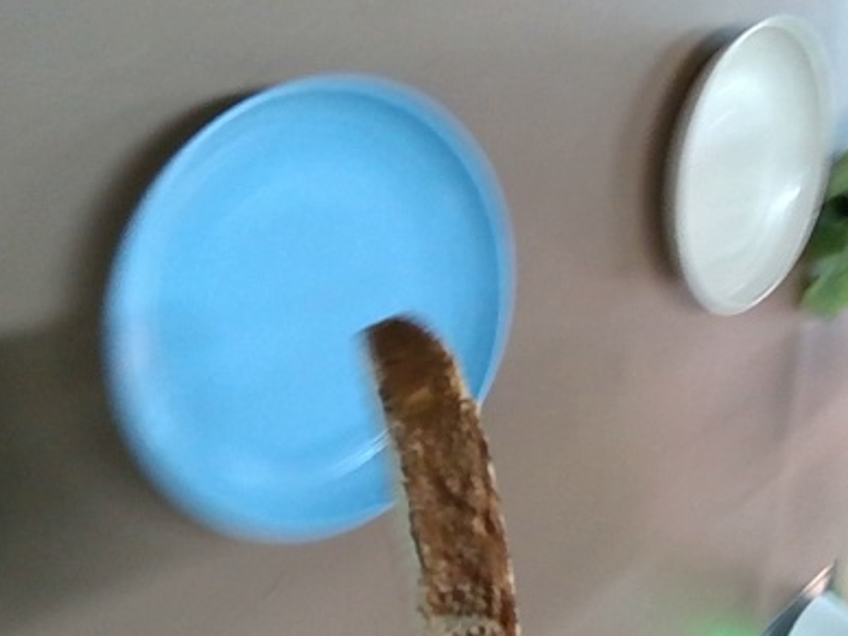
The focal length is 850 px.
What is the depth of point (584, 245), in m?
0.517
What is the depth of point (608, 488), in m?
0.615
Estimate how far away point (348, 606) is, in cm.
45.5
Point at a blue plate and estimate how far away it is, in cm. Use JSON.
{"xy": [269, 258], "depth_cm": 35.5}
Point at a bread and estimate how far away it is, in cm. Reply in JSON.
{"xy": [449, 540], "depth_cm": 13.5}
